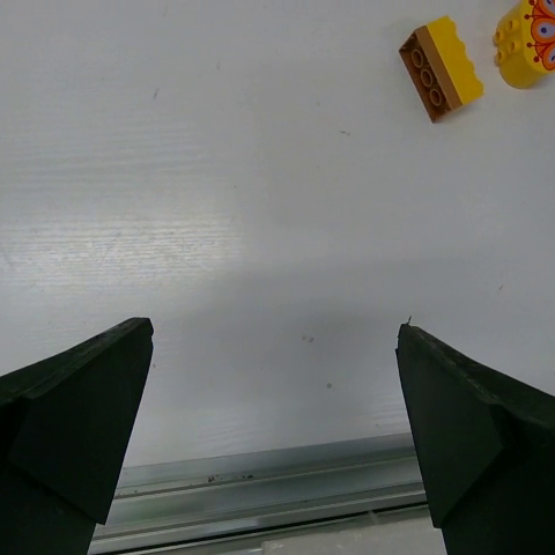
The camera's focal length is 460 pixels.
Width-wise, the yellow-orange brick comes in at 41 millimetres.
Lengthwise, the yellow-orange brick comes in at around 64 millimetres.
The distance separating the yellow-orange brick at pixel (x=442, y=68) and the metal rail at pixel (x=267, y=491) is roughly 345 millimetres.
